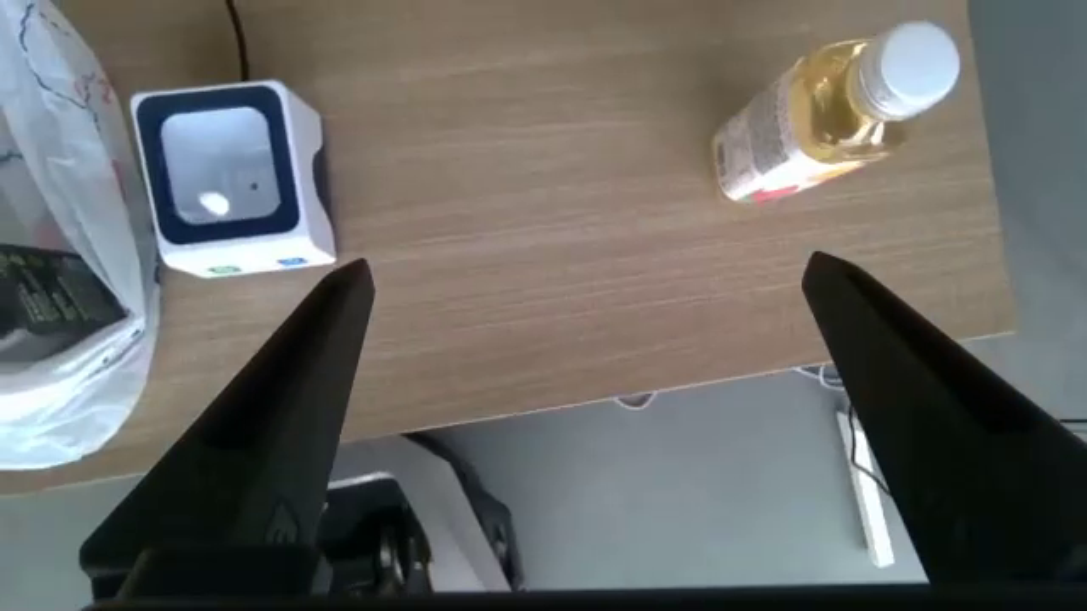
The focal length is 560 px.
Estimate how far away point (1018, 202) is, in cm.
124.1
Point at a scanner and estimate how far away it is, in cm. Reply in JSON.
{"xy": [223, 170], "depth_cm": 33.7}
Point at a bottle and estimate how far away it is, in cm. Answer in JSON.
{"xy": [834, 111], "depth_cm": 27.8}
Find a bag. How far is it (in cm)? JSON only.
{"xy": [50, 170], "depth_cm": 31.9}
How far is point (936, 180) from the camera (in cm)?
43.9
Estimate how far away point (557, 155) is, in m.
0.414
